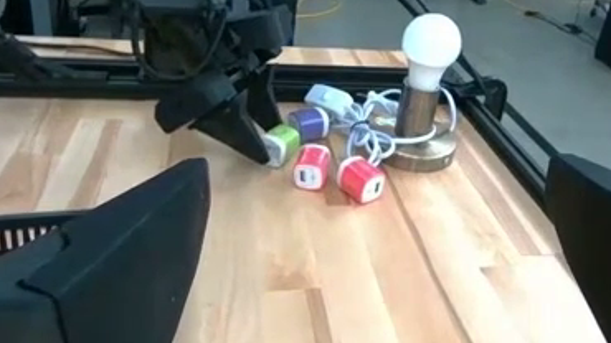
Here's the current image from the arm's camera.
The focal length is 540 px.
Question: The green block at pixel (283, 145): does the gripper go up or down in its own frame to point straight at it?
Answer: down

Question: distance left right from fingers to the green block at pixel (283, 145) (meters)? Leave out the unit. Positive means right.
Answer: -0.068

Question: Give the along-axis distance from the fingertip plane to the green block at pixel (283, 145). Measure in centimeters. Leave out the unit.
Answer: 38.0

